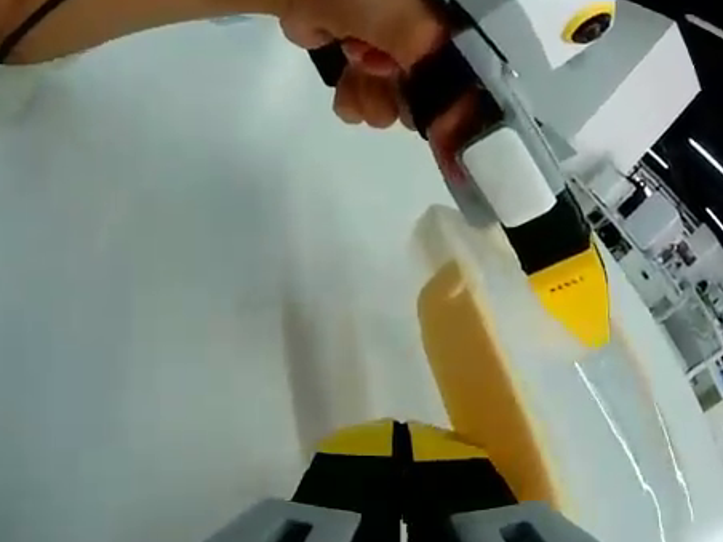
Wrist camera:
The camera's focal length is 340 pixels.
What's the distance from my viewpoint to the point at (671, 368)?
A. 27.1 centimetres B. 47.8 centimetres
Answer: B
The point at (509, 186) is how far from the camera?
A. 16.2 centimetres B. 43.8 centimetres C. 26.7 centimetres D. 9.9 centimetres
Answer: D
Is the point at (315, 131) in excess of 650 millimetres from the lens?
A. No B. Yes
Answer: A
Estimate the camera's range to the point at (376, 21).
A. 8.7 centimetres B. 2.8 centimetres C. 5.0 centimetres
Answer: A
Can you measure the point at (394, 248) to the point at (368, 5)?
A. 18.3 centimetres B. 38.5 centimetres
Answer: A
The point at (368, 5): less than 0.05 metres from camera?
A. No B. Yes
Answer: A
